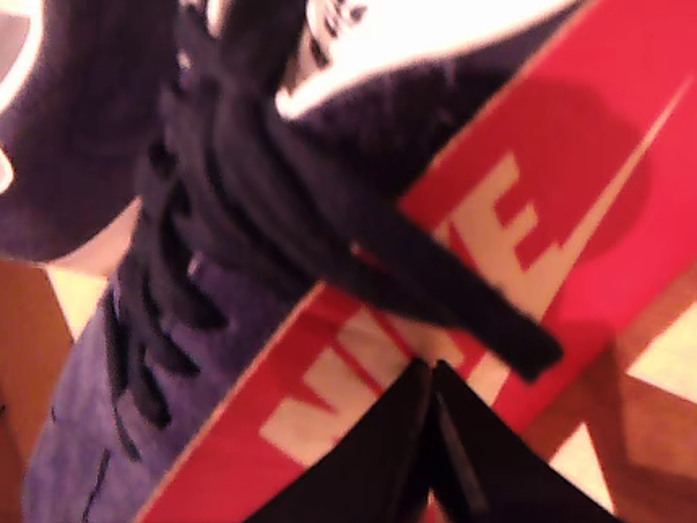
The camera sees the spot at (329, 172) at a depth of 103 millimeters.
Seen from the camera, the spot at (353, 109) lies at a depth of 105 millimeters.
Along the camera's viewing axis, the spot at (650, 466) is 151 millimeters out.
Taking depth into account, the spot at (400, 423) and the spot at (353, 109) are 45 millimeters apart.
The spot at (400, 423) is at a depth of 105 millimeters.
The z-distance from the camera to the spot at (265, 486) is 126 millimeters.
